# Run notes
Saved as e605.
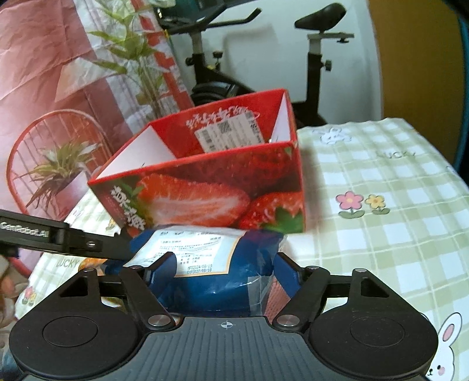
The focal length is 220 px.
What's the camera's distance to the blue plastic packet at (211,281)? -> Approx. 13.0 cm.
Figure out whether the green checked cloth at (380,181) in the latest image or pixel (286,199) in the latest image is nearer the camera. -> Pixel (286,199) in the latest image.
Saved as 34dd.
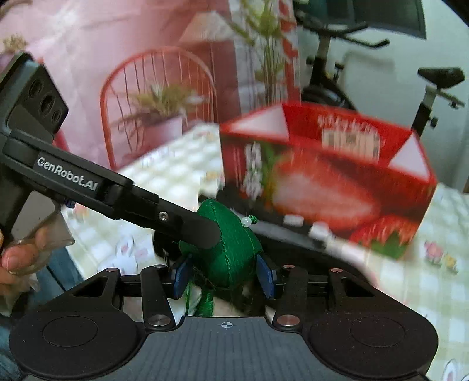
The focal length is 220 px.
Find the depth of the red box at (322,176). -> Approx. 24.9 cm.
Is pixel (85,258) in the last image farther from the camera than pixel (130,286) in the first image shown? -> Yes.
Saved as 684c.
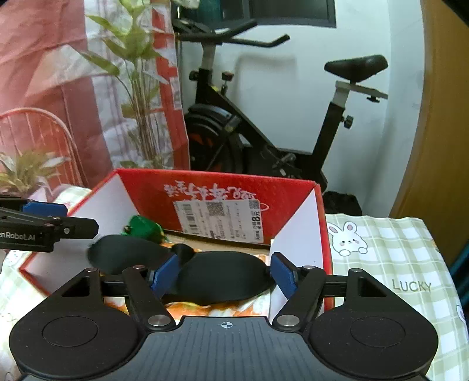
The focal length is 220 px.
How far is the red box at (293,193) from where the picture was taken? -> Approx. 26.9 cm.
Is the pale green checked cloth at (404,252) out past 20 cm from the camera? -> Yes.
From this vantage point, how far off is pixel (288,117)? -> Approx. 105.6 cm.
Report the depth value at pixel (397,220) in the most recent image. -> Approx. 36.6 cm.
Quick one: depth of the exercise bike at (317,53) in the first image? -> Approx. 68.9 cm.
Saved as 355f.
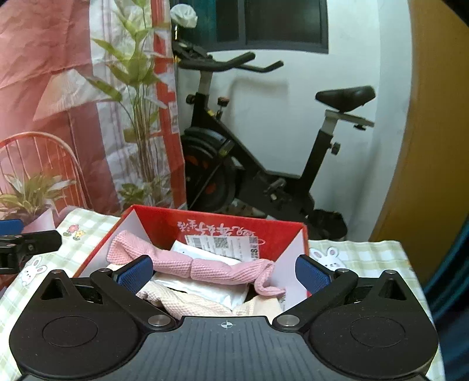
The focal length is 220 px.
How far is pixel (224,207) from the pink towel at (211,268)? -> Approx. 91.6 cm.
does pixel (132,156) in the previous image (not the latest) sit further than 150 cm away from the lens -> No.
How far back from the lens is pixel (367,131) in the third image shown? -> Approx. 87.3 cm.
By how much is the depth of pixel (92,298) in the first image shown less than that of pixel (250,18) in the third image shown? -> 85.2 cm.
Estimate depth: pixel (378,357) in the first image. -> Approx. 3.4 cm.
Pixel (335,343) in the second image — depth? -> Approx. 4.3 cm.
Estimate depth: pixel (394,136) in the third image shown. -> Approx. 65.1 cm.
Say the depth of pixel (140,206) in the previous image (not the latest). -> Approx. 35.5 cm.
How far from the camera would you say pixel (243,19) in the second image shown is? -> Approx. 62.1 cm.
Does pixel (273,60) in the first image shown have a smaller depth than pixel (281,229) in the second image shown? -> No.
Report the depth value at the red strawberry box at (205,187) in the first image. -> Approx. 24.8 cm.
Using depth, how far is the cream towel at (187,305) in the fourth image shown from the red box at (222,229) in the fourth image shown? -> Approx. 15.3 cm.
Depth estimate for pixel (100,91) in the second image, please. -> Approx. 50.1 cm.
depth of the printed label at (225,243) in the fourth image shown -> Approx. 37.6 cm.
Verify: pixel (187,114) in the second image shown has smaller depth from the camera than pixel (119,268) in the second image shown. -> No.
